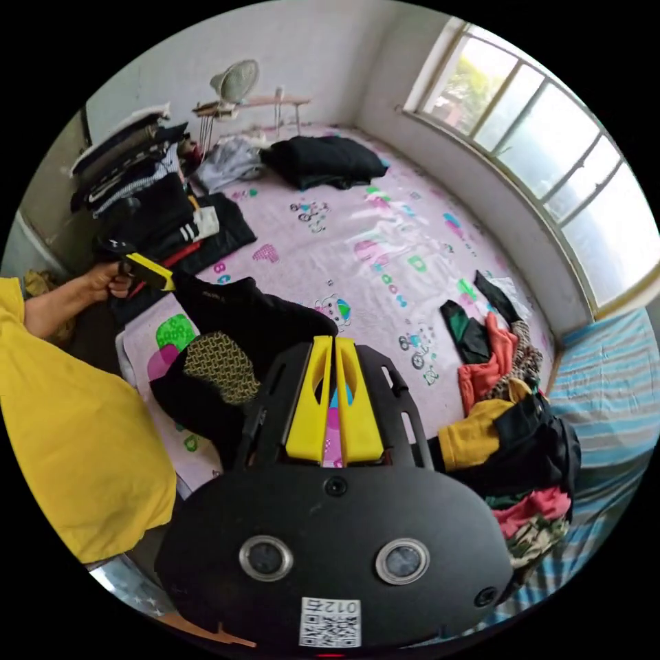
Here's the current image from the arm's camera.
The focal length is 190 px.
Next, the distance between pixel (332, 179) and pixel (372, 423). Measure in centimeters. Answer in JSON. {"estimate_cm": 105.6}
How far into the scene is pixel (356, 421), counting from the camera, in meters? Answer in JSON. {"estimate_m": 0.069}
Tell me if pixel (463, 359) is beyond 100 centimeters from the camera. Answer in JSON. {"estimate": false}
